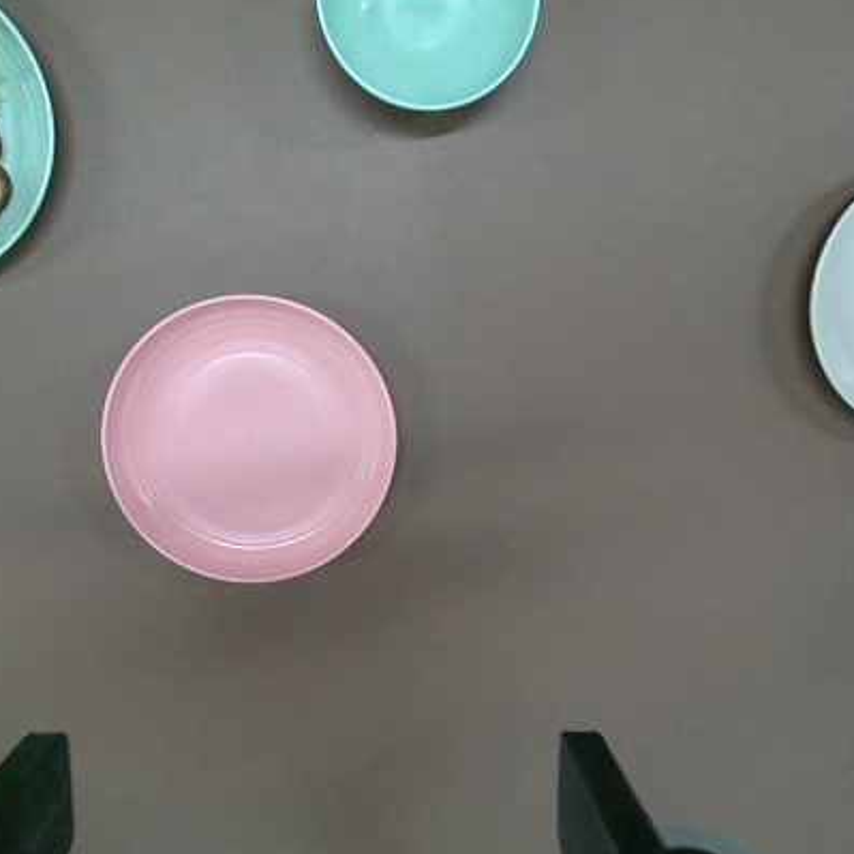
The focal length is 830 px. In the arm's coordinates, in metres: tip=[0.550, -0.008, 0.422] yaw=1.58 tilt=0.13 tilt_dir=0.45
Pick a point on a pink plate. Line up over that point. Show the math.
Pink plate: at (247, 437)
Spot straight below the gripper: (320, 404)
Offset right in the picture ≈ -0.052 m
Offset up in the picture ≈ -0.022 m
Picture right, in the arm's axes = (cos(yaw), sin(yaw)) = (cos(1.58), sin(1.58)) = (-0.009, 1.000)
Picture up, in the arm's axes = (-sin(yaw), cos(yaw)) = (-1.000, -0.009)
Move = offset right × picture right + offset up × picture up = -0.052 × (-0.009, 1.000) + (-0.022) × (-1.000, -0.009) = (0.022, -0.052) m
Goal = tip + move = (0.550, -0.008) + (0.022, -0.052) = (0.572, -0.060) m
Distance to move = √(0.022² + (-0.052)²) = 0.056 m
Lined up before moving (within 0.02 m)? 0.056 ≥ 0.02, so no
